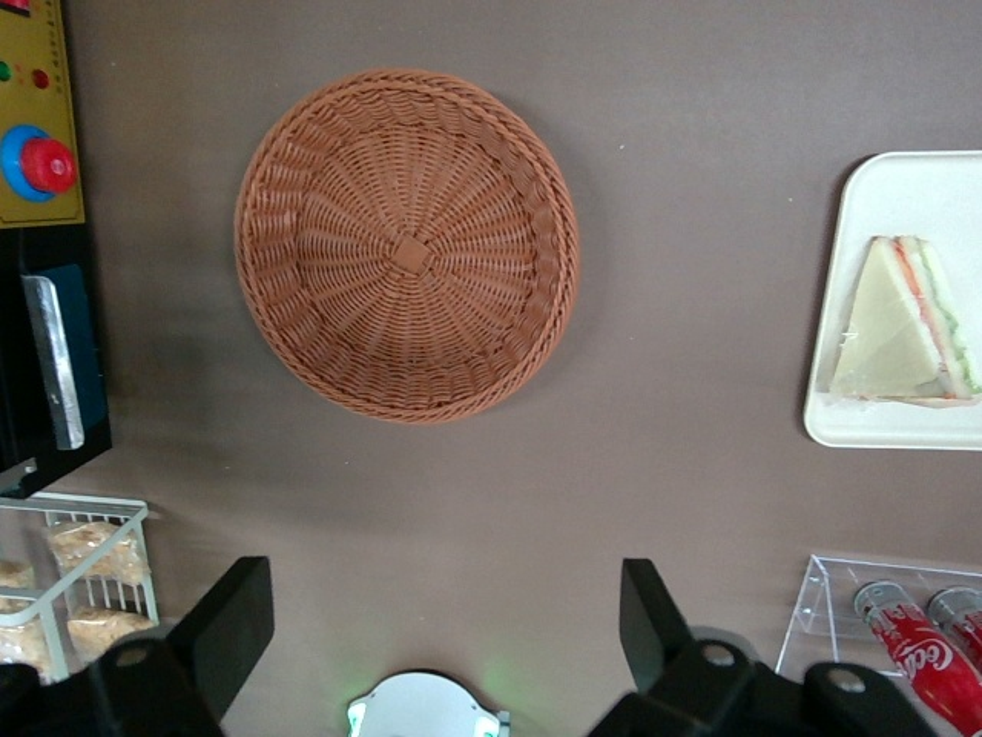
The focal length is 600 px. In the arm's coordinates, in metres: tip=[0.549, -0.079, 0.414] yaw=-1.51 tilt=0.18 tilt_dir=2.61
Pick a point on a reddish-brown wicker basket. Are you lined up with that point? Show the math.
Reddish-brown wicker basket: pixel (407, 247)
Where the gripper would land: (521, 299)
Gap right in the image ≈ -0.102 m
Gap up in the image ≈ 0.046 m
Image right, in the arm's axes = (cos(yaw), sin(yaw)) = (cos(-1.51), sin(-1.51)) = (0.061, -0.998)
Image up, in the arm's axes = (-sin(yaw), cos(yaw)) = (0.998, 0.061)
Move = gap right * image right + gap up * image up = -0.102 * (0.061, -0.998) + 0.046 * (0.998, 0.061) = (0.040, 0.105) m
Target = tip + move = (0.549, -0.079) + (0.040, 0.105) = (0.589, 0.026) m
Distance to move = sqrt(0.040^2 + 0.105^2) = 0.112 m
Lined up (within 0.02 m)? 0.112 >= 0.02, so no
